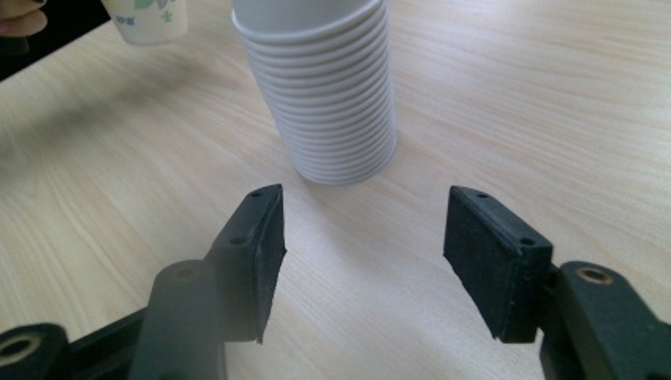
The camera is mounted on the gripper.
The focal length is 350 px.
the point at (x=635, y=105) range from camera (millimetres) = 208
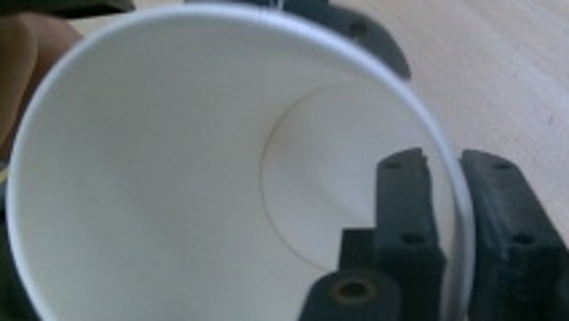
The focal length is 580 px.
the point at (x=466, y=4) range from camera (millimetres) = 225
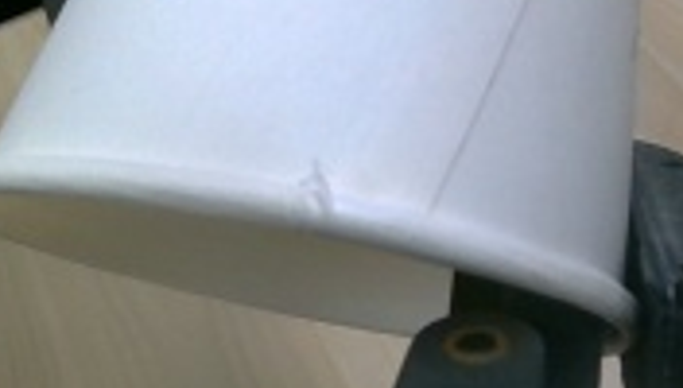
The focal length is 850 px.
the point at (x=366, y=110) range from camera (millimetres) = 73
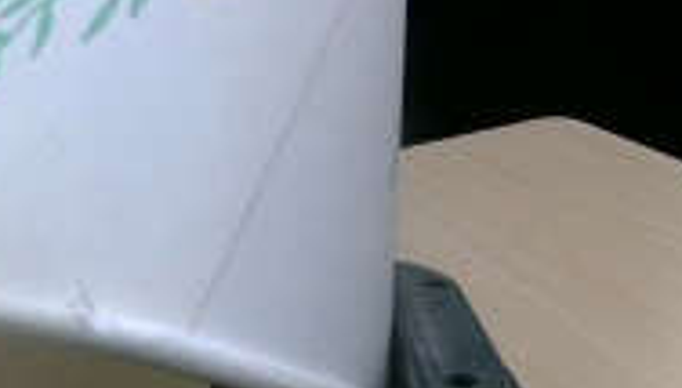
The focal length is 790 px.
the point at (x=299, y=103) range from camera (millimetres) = 86
